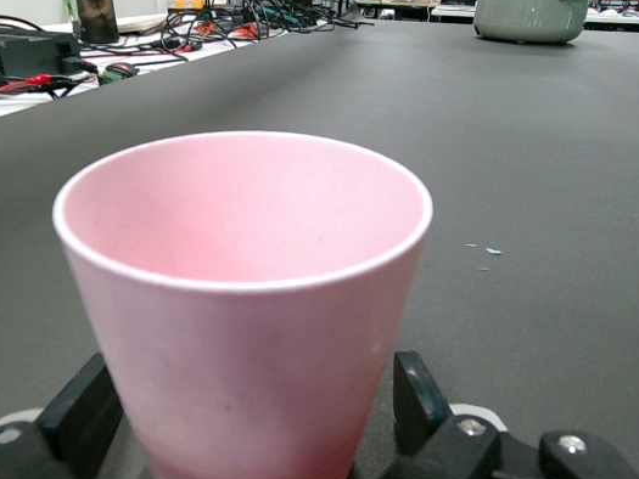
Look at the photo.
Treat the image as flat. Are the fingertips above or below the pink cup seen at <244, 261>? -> Below.
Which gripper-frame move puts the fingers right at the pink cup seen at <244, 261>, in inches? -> Left: 0.1 inches, up: 1.9 inches and back: 0.8 inches.
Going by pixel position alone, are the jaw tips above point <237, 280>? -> No.
